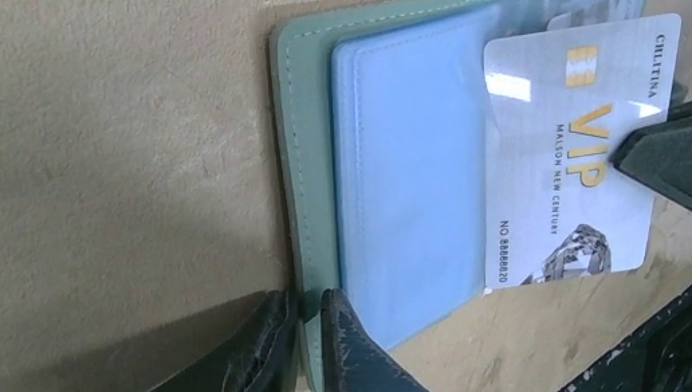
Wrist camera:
lens-to-point column 240, row 67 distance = 12.2 centimeters
camera-to-point column 370, row 95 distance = 13.9 centimeters
depth to point column 287, row 253 = 14.8 centimeters
farther from viewpoint point column 618, row 318 vs point column 429, row 11 = point column 618, row 318
point column 484, row 134 depth estimate = 16.8 centimeters
